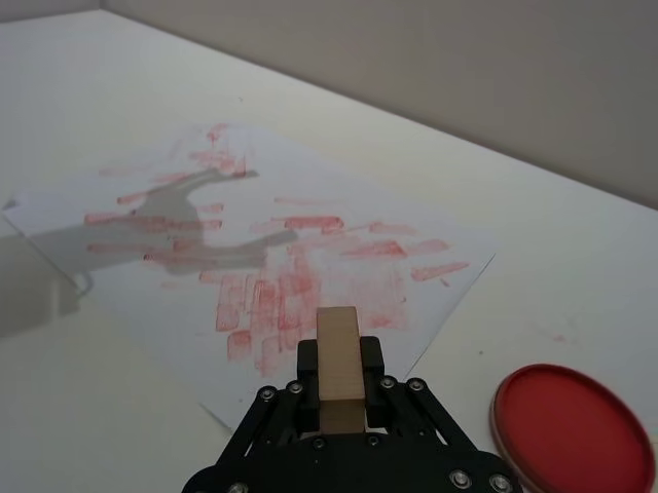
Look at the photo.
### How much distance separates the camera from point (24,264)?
23.6 centimeters

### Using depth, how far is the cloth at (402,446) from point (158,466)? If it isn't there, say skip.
skip

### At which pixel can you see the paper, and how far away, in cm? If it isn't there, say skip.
(279,237), 26.3 centimeters

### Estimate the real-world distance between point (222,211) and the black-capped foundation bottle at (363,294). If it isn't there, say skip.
skip

